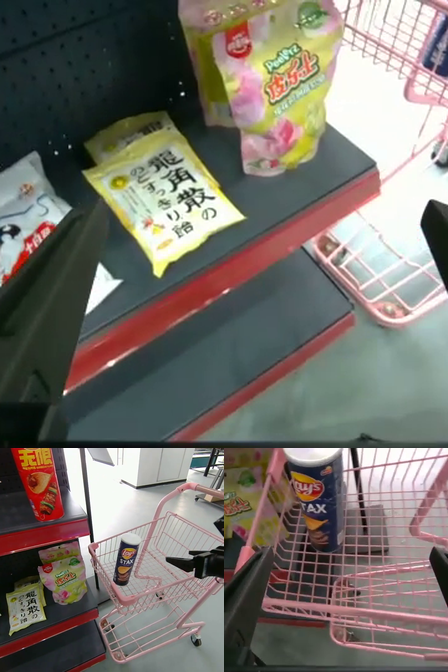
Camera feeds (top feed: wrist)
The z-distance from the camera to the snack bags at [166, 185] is 21.0 inches.
